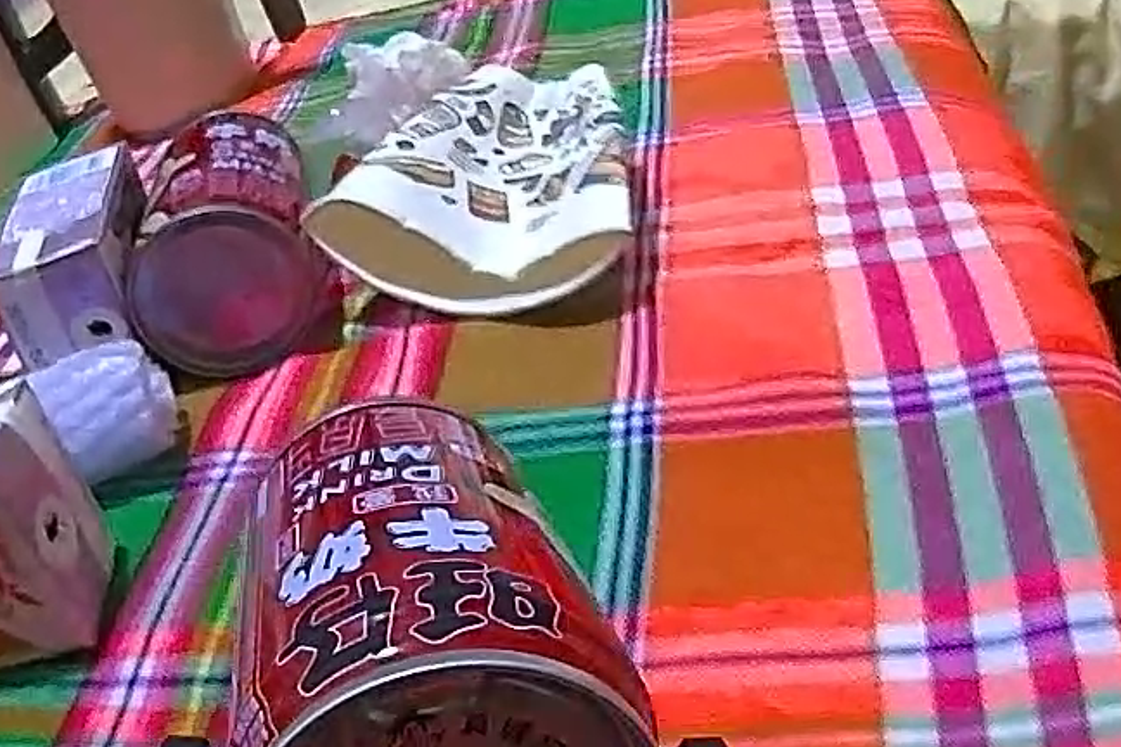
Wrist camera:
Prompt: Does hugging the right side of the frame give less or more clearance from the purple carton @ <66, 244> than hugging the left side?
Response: more

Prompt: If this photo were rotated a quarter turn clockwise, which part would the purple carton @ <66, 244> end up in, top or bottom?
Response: top

